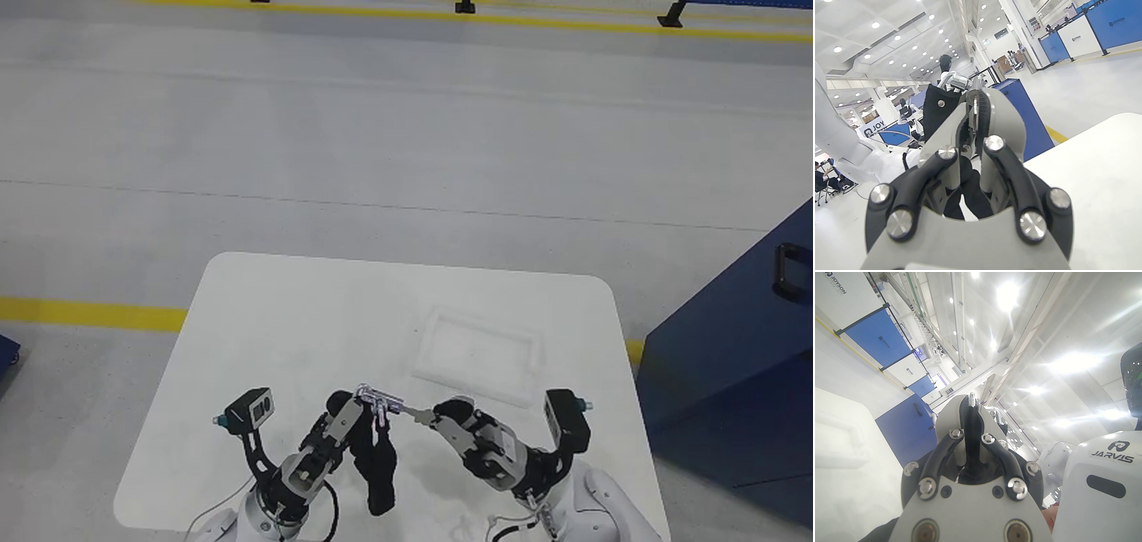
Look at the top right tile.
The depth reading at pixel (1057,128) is 2.3 m.
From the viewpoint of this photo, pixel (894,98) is 5.7 m away.
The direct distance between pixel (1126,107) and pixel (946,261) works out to 2.4 m.
